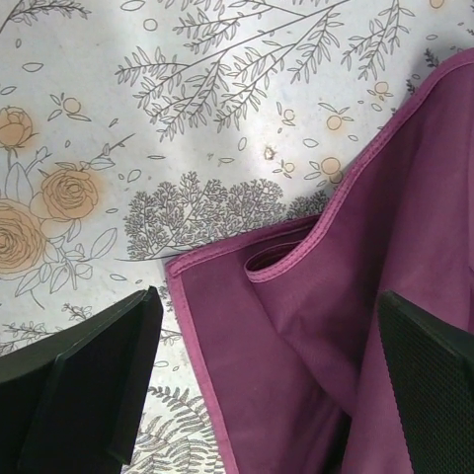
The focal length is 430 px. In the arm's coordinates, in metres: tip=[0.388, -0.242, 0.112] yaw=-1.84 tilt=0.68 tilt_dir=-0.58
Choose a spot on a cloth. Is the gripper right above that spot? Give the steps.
Cloth: pixel (277, 288)
Going straight down, the gripper lands at: (227, 236)
Offset right in the image ≈ 0.024 m
Offset up in the image ≈ -0.026 m
Image right, in the arm's axes = (cos(yaw), sin(yaw)) = (cos(-1.84), sin(-1.84)) = (-0.266, -0.964)
Image up, in the arm's axes = (-sin(yaw), cos(yaw)) = (0.964, -0.266)
Move = offset right · image right + offset up · image up = 0.024 · (-0.266, -0.964) + (-0.026) · (0.964, -0.266) = (-0.031, -0.016) m
Goal = tip + move = (0.388, -0.242) + (-0.031, -0.016) = (0.357, -0.258) m
Distance to move = √((-0.031)² + (-0.016)²) = 0.035 m
Lined up (within 0.02 m)? 0.035 ≥ 0.02, so no
